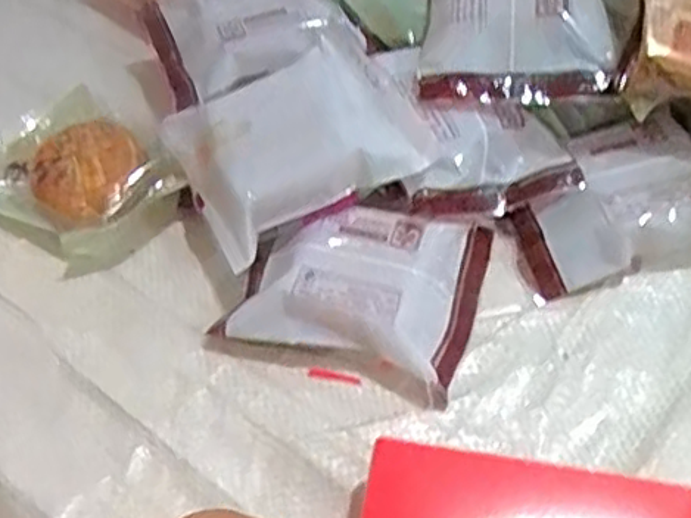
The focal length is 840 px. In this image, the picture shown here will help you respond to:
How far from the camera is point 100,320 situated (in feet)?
1.479

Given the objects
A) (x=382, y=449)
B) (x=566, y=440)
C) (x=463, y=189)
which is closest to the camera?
(x=382, y=449)

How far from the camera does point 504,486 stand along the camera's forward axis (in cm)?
34.6

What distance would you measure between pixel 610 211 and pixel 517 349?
85 mm

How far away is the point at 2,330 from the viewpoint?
437 mm

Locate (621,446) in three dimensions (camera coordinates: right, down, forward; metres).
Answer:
(0.128, 0.088, 0.397)

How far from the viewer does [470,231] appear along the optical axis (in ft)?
1.492

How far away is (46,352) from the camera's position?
1.405 feet

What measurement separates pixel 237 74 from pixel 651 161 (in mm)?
229

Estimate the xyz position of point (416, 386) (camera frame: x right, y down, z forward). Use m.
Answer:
(0.035, 0.063, 0.416)

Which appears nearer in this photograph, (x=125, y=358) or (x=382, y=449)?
(x=382, y=449)

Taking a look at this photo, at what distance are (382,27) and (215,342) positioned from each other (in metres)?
0.218

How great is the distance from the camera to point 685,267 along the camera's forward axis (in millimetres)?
448

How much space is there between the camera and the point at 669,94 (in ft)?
1.415

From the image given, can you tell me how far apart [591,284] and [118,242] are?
25.9 cm

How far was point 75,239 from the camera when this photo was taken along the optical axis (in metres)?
0.455

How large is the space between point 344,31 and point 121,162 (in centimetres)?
14.9

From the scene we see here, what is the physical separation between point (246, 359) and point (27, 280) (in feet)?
0.446

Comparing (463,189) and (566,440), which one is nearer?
(566,440)

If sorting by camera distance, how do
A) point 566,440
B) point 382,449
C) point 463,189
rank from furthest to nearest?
point 463,189 → point 566,440 → point 382,449

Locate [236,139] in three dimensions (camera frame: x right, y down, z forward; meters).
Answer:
(-0.057, -0.063, 0.436)

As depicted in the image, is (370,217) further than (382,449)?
Yes

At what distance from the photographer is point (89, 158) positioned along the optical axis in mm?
483
